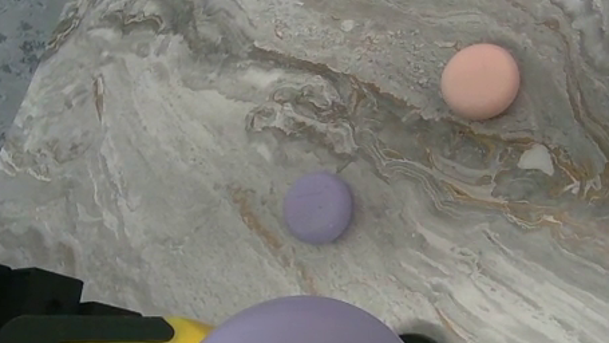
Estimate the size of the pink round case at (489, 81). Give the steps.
Actual size: about 4.9 cm
Opposite edges: (441, 81), (519, 81)
Size in the image = 519 - 441 = 78 px
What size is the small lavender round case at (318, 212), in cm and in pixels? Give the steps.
Actual size: about 4.9 cm
Opposite edges: (318, 172), (318, 244)
Size in the image = 244 - 172 = 72 px
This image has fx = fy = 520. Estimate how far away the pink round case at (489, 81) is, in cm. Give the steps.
Distance from the camera = focal length * actual size / size in the image = 520 * 4.9 / 78 = 32.7 cm
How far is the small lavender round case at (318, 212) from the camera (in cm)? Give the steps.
Distance from the camera = focal length * actual size / size in the image = 520 * 4.9 / 72 = 35.4 cm
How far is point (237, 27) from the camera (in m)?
0.447
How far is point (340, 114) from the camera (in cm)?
38.2
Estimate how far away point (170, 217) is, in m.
0.422
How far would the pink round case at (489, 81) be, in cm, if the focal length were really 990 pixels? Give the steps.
Distance from the camera = focal length * actual size / size in the image = 990 * 4.9 / 78 = 62.2 cm
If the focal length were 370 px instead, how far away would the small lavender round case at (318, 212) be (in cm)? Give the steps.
Distance from the camera = focal length * actual size / size in the image = 370 * 4.9 / 72 = 25.2 cm
